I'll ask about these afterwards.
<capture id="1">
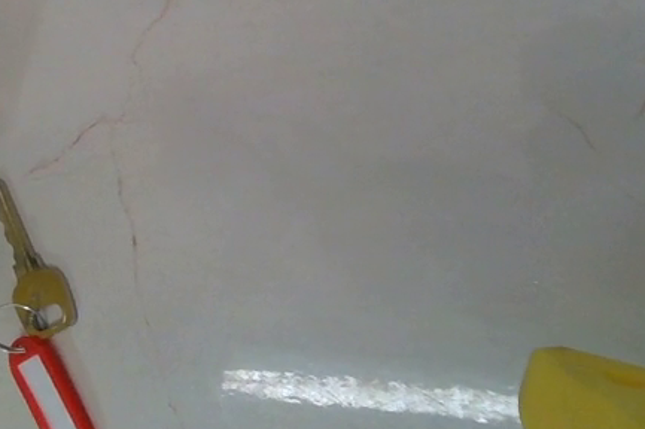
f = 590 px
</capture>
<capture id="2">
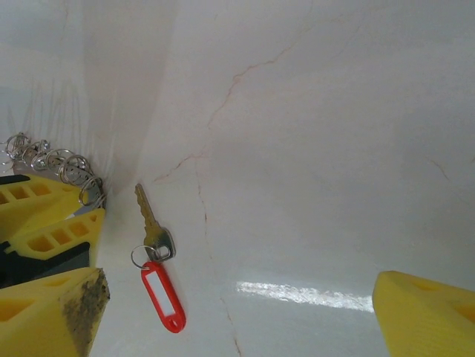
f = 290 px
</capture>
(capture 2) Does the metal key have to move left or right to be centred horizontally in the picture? right
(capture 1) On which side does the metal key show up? left
